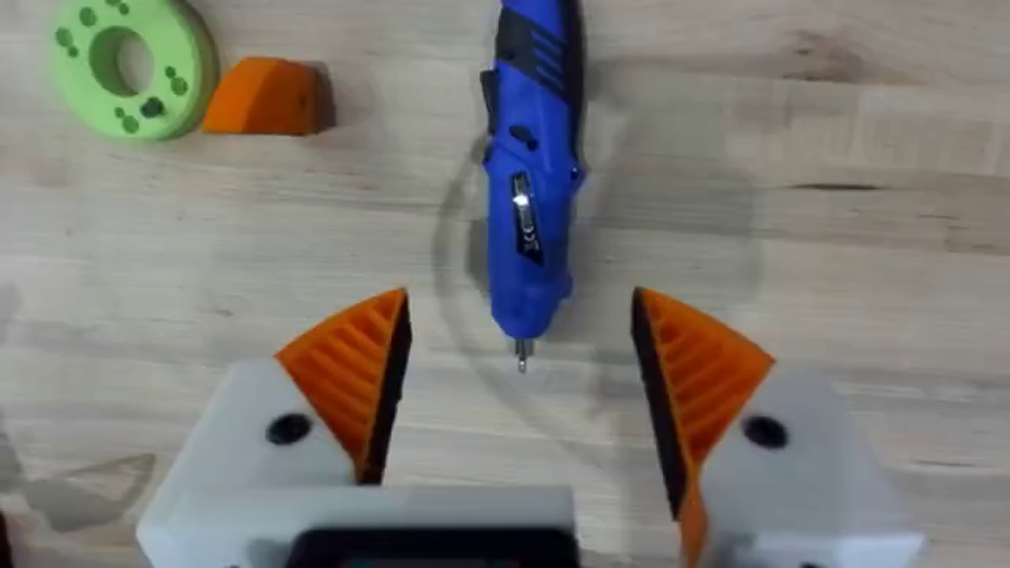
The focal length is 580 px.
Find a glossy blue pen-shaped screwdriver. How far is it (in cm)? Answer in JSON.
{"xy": [531, 188], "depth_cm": 30.7}
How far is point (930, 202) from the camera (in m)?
0.336
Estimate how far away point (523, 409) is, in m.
0.382
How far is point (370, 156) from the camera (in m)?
0.351
